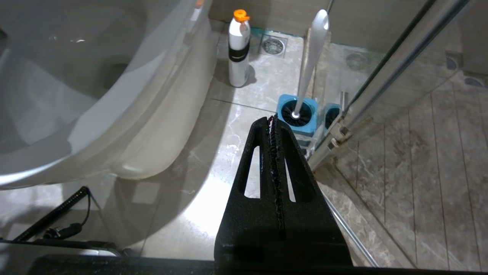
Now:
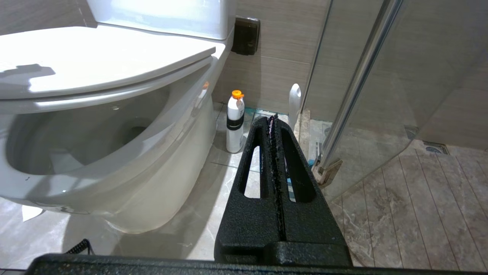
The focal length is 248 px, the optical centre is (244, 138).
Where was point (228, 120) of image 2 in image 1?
[230, 49]
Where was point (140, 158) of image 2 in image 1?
[114, 123]
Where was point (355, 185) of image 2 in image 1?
[375, 127]
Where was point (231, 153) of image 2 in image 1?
[235, 87]
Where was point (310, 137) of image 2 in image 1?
[328, 67]
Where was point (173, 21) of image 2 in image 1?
out of view
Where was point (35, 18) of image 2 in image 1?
out of view
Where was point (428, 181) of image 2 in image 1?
[459, 122]
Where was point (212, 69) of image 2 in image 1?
out of view
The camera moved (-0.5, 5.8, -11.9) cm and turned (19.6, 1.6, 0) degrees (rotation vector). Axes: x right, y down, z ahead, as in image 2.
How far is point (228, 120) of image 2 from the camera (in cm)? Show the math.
Match in image 1: (230, 49)
Lens distortion: small
Corrected for the turn = (230, 49) rotated by (-19.6, -1.6, 0) degrees = (224, 137)
Shift in y = 137 − 120 = 17 px
Pixels from centre = 137 − 138 = -1 px
Depth = (focal length × move down − pixels from centre × move ahead) / shift = (248 × 5.8 − (-1) × (-11.9)) / 17 = (1438.4 − 11.9) / 17 = 1426.5 / 17 = 83.9 cm
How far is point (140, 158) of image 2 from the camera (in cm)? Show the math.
Match in image 1: (114, 123)
Lens distortion: small
Corrected for the turn = (114, 123) rotated by (-19.6, -1.6, 0) degrees = (100, 210)
Shift in y = 210 − 158 = 52 px
Pixels from centre = 210 − 138 = 72 px
Depth = (focal length × move down − pixels from centre × move ahead) / shift = (248 × 5.8 − 72 × (-11.9)) / 52 = (1438.4 − (-856.8)) / 52 = 2295.2 / 52 = 44.1 cm
